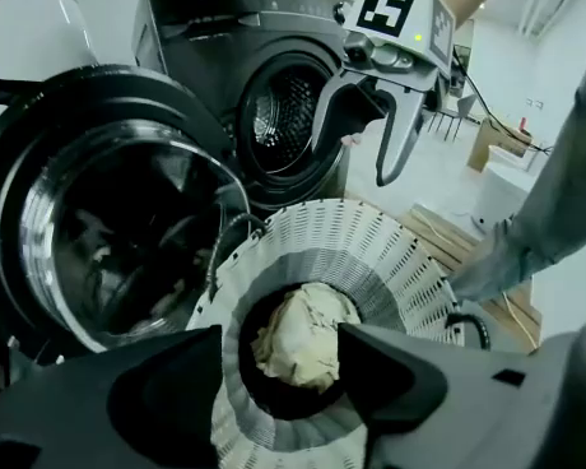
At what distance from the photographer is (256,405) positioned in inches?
13.36

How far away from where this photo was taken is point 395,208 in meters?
1.384

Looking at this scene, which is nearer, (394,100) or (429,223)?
(394,100)

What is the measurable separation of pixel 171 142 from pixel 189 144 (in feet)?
0.069

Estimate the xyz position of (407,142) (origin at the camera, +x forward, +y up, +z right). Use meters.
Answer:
(0.144, 0.078, 0.099)

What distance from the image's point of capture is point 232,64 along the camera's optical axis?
289 mm

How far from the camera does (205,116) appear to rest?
0.263 meters

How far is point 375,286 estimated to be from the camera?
422mm

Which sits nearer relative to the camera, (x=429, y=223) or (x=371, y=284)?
(x=371, y=284)

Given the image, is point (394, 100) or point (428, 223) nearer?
point (394, 100)

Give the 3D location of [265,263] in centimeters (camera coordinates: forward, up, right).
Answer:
(38.4, -5.9, -5.5)

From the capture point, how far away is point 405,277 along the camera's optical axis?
13.33 inches

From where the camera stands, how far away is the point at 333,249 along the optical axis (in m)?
0.462

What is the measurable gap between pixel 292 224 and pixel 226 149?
0.196 meters

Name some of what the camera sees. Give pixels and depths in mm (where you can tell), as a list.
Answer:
- dark washing machine [285, 128]
- crumpled cream cloth [298, 337]: 411 mm
- wooden pallet [465, 246]
- round glass door [114, 236]

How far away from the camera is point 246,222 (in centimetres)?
28.5

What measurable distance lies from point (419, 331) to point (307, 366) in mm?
252

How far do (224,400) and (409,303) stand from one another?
36.2cm
